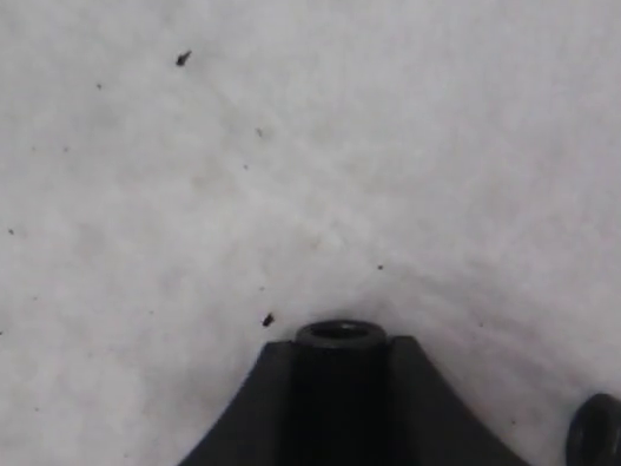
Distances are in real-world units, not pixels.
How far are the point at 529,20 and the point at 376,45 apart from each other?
27 millimetres

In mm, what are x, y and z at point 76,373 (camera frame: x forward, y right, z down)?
(117, -45, 27)

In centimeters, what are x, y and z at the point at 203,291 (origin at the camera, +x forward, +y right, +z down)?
(11.2, -2.0, 1.1)

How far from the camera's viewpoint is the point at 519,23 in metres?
0.10

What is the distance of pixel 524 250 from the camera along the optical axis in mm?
105

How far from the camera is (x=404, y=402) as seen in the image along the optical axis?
0.305 feet

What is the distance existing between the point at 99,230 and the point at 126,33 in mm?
37

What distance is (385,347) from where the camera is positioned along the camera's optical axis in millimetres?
103

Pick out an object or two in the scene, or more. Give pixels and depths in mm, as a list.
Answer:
- black sleeve [341,420]: 102 mm

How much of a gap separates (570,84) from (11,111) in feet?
0.34

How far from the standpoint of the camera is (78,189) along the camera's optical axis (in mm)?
111

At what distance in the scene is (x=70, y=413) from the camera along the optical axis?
0.387ft

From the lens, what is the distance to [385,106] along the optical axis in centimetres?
10.4

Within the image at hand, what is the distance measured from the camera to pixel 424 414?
88 mm

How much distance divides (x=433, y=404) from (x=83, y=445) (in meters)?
0.07
